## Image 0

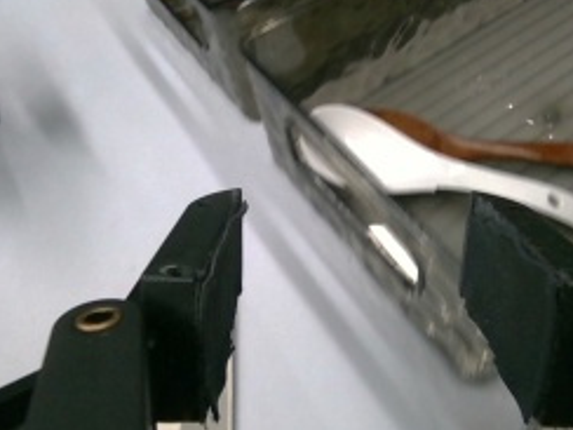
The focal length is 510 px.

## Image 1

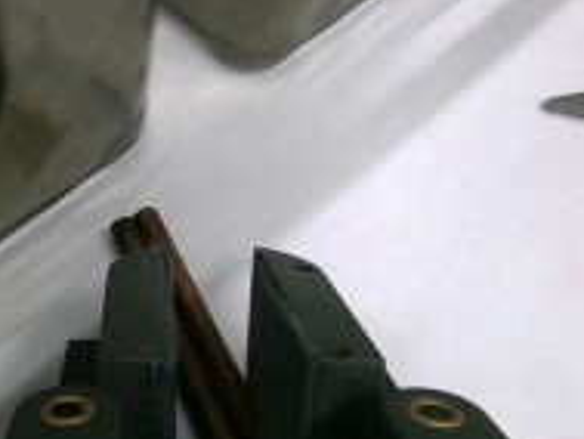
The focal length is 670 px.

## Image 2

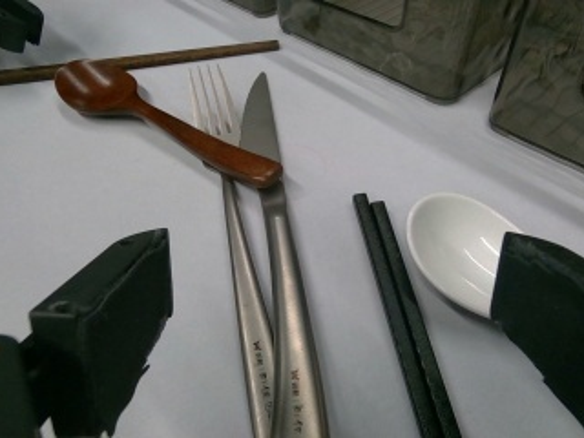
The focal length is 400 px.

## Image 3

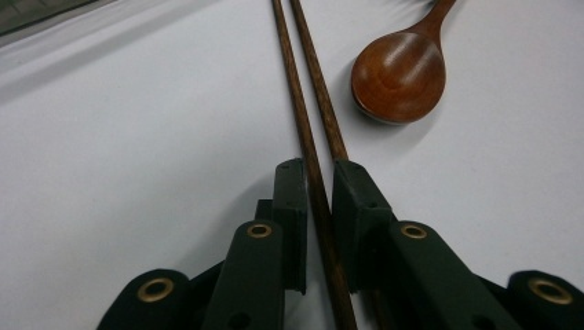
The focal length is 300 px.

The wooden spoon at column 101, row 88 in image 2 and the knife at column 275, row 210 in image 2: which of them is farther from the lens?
The wooden spoon.
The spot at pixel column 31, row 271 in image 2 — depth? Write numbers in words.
Seven inches.
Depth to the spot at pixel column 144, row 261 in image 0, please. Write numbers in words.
Ten inches.
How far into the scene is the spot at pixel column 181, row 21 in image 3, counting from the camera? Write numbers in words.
Six inches.
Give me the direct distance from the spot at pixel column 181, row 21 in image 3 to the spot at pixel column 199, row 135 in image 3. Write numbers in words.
Three inches.
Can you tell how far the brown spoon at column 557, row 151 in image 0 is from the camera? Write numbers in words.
Nine inches.
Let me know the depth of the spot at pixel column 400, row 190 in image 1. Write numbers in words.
Six inches.
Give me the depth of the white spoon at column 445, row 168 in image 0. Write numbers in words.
Nine inches.
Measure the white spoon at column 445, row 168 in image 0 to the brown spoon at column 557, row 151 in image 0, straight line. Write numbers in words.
Two inches.
